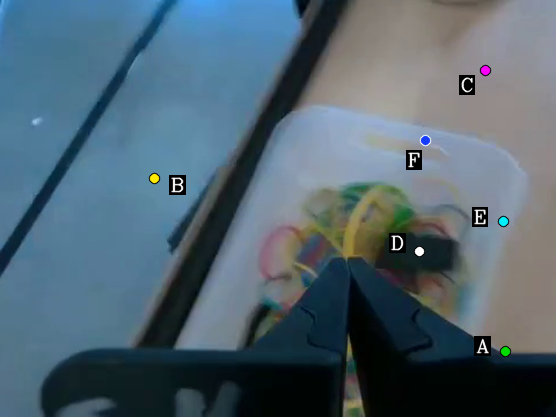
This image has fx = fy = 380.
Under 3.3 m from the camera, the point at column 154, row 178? Yes.
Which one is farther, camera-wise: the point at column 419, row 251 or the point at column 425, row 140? The point at column 425, row 140.
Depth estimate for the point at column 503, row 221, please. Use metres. 0.242 m.
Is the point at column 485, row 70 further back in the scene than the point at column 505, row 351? Yes.
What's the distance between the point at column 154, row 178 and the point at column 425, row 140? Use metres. 1.367 m.
